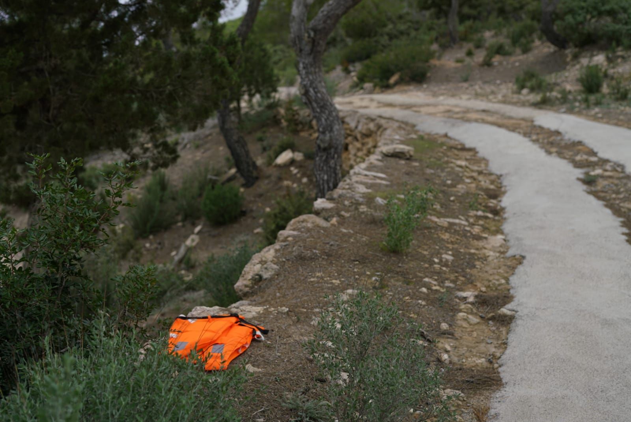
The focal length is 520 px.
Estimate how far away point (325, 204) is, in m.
5.26
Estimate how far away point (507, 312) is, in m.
3.38
